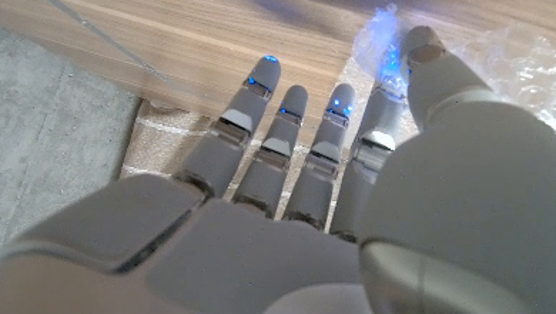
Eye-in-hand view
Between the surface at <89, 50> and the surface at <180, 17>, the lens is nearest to the surface at <180, 17>.
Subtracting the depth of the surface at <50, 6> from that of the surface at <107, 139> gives 47.0 centimeters.
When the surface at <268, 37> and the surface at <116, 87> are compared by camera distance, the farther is the surface at <116, 87>.
